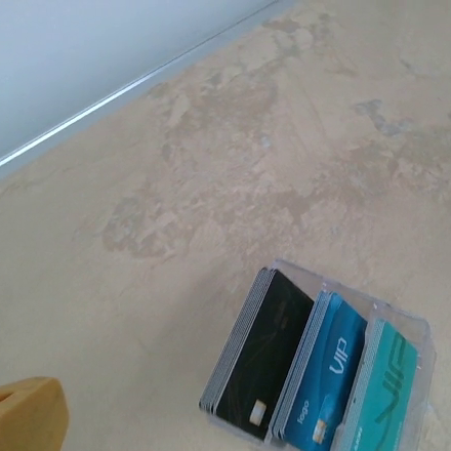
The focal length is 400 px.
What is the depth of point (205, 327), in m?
0.299
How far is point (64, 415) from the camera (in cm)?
9.5
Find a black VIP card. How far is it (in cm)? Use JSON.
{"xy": [251, 394], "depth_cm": 21.3}
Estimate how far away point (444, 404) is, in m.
0.259
